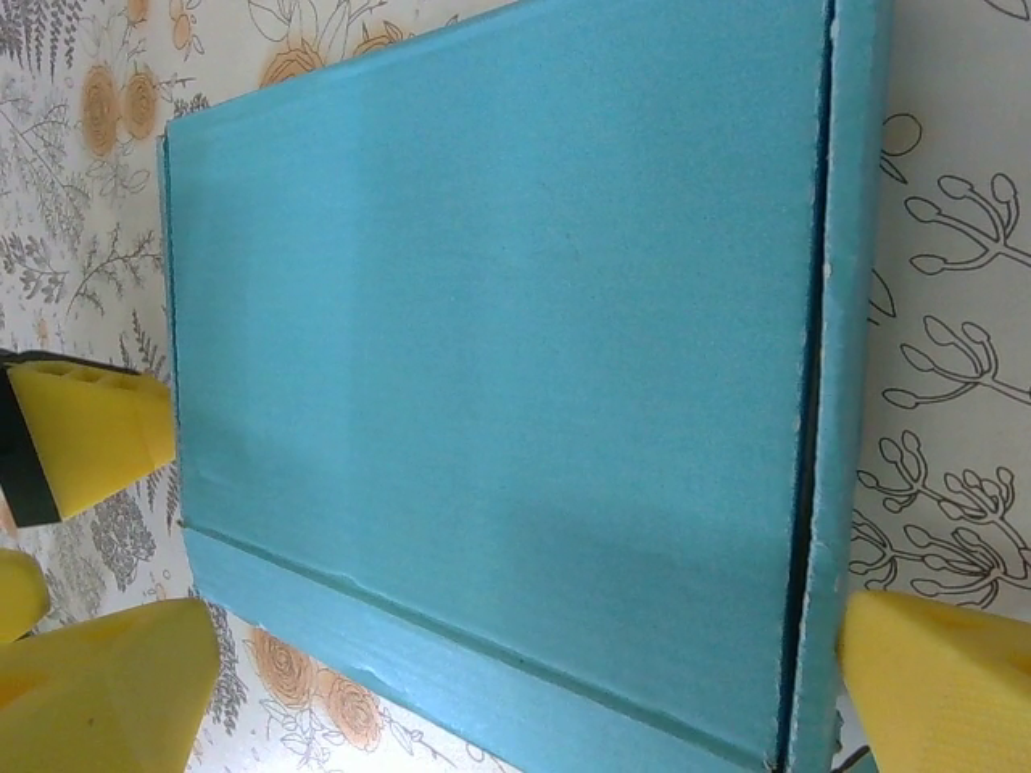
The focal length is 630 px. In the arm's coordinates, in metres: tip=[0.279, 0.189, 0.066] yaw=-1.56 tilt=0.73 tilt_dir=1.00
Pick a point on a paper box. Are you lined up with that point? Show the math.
Paper box: pixel (517, 272)
Spot straight below the gripper: (608, 575)
Offset right in the picture ≈ -0.017 m
Offset up in the picture ≈ 0.056 m
Picture right, in the arm's axes = (cos(yaw), sin(yaw)) = (cos(-1.56), sin(-1.56)) = (0.011, -1.000)
Picture up, in the arm's axes = (-sin(yaw), cos(yaw)) = (1.000, 0.011)
Move = offset right * picture right + offset up * picture up = -0.017 * (0.011, -1.000) + 0.056 * (1.000, 0.011) = (0.056, 0.018) m
Target = tip + move = (0.279, 0.189) + (0.056, 0.018) = (0.335, 0.207) m
Length of the move = sqrt(0.056^2 + 0.018^2) = 0.059 m
Lined up (within 0.02 m)? 0.059 >= 0.02, so no
